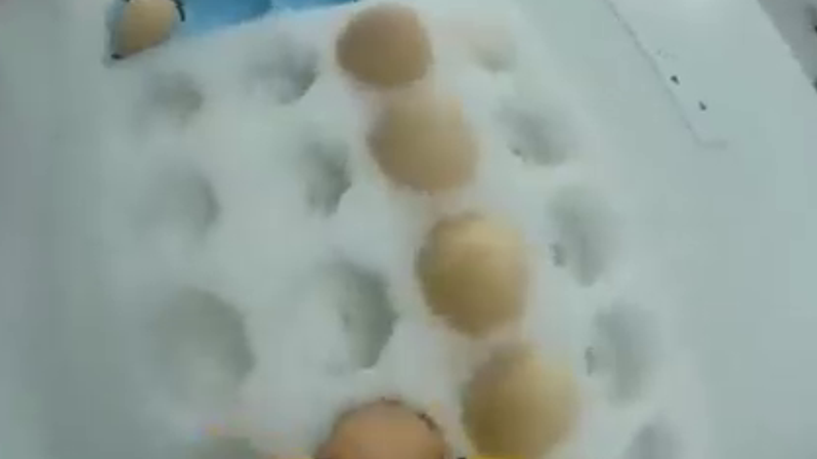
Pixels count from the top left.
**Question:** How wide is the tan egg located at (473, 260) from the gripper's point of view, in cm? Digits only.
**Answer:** 3.7

